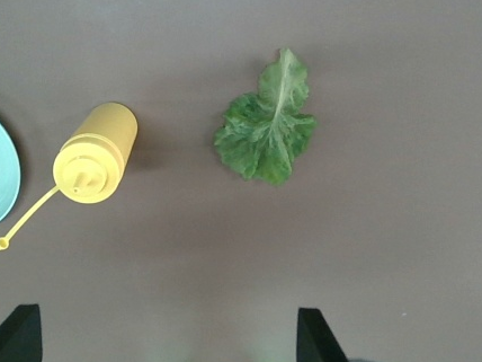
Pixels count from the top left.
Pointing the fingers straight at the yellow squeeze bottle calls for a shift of 8 cm to the left and 4 cm up.
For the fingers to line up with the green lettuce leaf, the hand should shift 10 cm to the right.
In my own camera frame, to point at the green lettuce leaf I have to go up.
